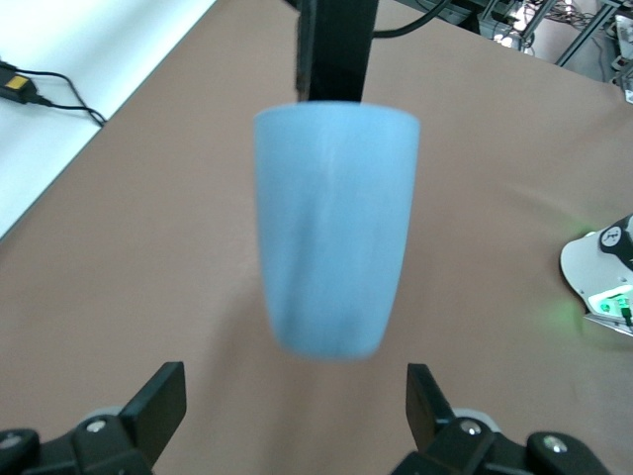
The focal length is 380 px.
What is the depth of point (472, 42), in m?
1.068
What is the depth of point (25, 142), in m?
0.662
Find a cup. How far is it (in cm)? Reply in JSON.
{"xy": [334, 162], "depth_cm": 19.2}
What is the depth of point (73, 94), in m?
0.726
